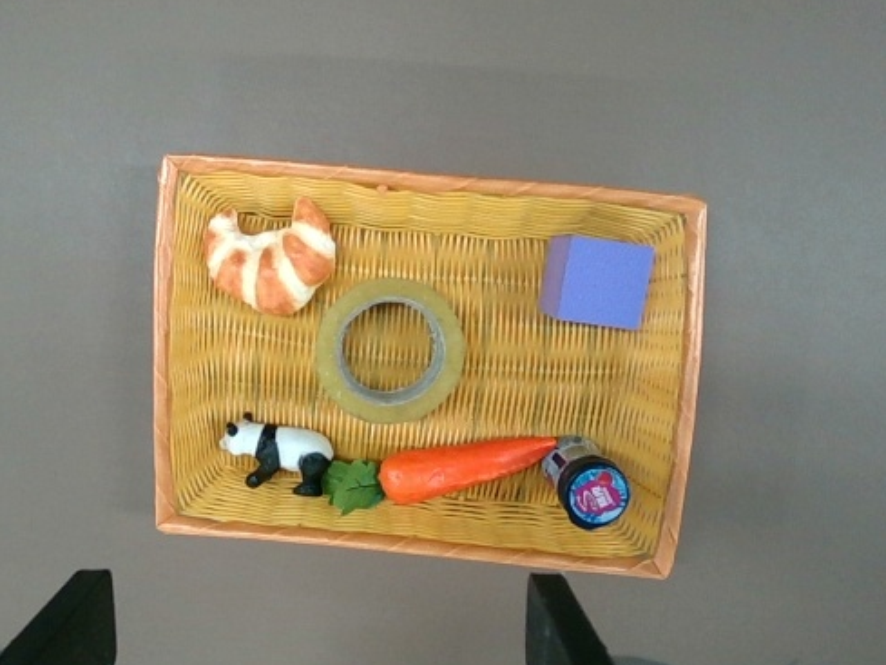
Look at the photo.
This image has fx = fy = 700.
width of the tape? Answer in a sentence. (Use "none" if it's out of view.) I'd put it at 11.2 centimeters.
Point to an orange-yellow tray, then give the depth in cm. (Use "none" if it's out of view.) column 504, row 383, 57.6 centimeters
